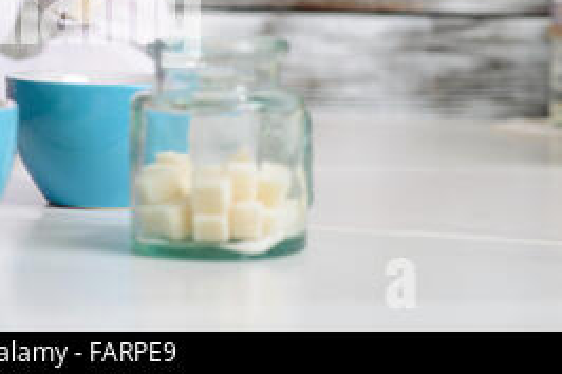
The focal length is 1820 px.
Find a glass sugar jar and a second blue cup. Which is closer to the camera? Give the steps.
Glass sugar jar: pixel (220, 153), depth ≈ 84.7 cm
Second blue cup: pixel (77, 134), depth ≈ 95.7 cm
Compare the depths: 84.7 < 95.7
Closer to the camera: glass sugar jar
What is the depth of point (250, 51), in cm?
86.4
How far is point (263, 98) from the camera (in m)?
0.86
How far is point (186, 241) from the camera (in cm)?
84.9
